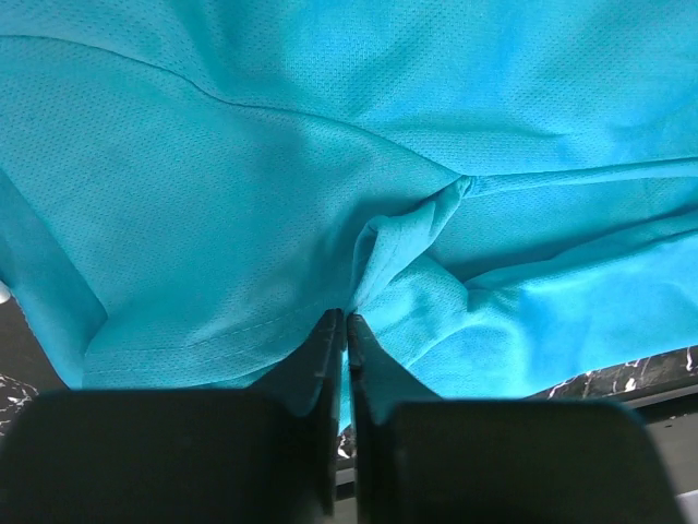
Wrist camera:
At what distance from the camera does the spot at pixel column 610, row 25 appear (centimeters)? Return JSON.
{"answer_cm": 14.0}
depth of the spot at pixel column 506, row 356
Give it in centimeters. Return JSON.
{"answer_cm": 20.0}
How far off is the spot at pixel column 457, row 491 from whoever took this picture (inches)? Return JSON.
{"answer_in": 1.2}
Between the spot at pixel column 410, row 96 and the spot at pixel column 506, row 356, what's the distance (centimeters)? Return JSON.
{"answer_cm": 12.8}
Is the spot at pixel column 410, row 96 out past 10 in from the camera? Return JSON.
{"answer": false}
